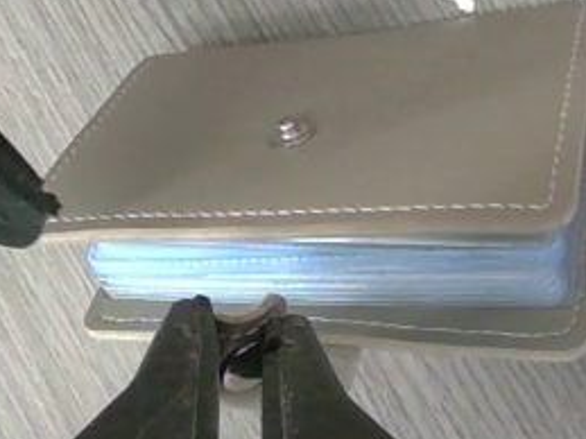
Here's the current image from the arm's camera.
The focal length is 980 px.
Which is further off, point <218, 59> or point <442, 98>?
Point <218, 59>
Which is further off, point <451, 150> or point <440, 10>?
Point <440, 10>
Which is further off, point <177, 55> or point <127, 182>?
Point <177, 55>
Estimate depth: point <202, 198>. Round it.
Roughly 17 cm
